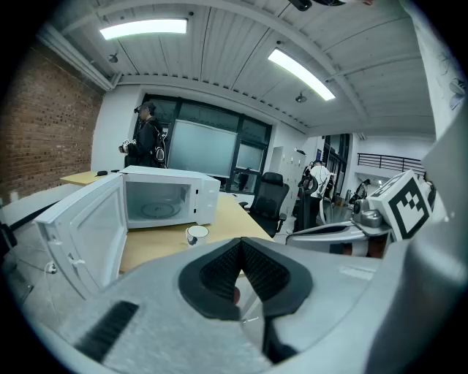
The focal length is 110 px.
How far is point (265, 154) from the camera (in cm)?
269.5
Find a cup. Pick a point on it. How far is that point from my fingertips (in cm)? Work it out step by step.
Where the fingertips would meet: at (242, 237), depth ≈ 11.0 cm
Cup: at (196, 234), depth ≈ 35.0 cm
Ahead = object depth - fingertip depth = 35.0 - 11.0 = 24.0 cm
Right of the fingertips ≈ -14.0 cm
Down from the fingertips ≈ 11.1 cm
Total distance = √(ahead² + right² + down²) = √(24.0² + (-14.0)² + 11.1²) = 29.9 cm
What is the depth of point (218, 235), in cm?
52.2
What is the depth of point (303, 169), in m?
2.61
